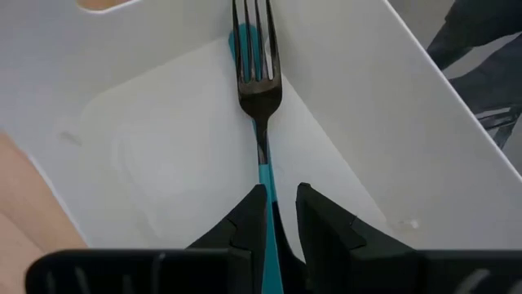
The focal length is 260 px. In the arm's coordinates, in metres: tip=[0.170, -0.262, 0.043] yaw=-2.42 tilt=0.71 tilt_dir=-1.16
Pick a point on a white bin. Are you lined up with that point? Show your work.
White bin: at (147, 155)
Spot straight below the gripper: (258, 204)
Error right in the picture: about -0.062 m
Error up in the picture: about 0.024 m
Picture right, in the arm's axes = (cos(yaw), sin(yaw)) = (cos(-2.42), sin(-2.42)) = (-0.751, -0.661)
Picture up, in the arm's axes = (-sin(yaw), cos(yaw)) = (0.661, -0.751)
Move = error right * picture right + error up * picture up = -0.062 * (-0.751, -0.661) + 0.024 * (0.661, -0.751) = (0.062, 0.023) m
Goal = tip + move = (0.170, -0.262) + (0.062, 0.023) = (0.232, -0.239) m
Distance to move = sqrt(0.062^2 + 0.023^2) = 0.066 m
Lined up (within 0.02 m)? 0.066 >= 0.02, so no
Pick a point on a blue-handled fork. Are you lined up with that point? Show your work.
Blue-handled fork: at (260, 90)
Spot straight below the gripper: (258, 204)
Error right in the picture: about -0.005 m
Error up in the picture: about 0.058 m
Picture right, in the arm's axes = (cos(yaw), sin(yaw)) = (cos(-2.42), sin(-2.42)) = (-0.751, -0.661)
Picture up, in the arm's axes = (-sin(yaw), cos(yaw)) = (0.661, -0.751)
Move = error right * picture right + error up * picture up = -0.005 * (-0.751, -0.661) + 0.058 * (0.661, -0.751) = (0.042, -0.040) m
Goal = tip + move = (0.170, -0.262) + (0.042, -0.040) = (0.212, -0.302) m
Distance to move = sqrt(0.042^2 + (-0.040)^2) = 0.058 m
Lined up (within 0.02 m)? 0.058 >= 0.02, so no
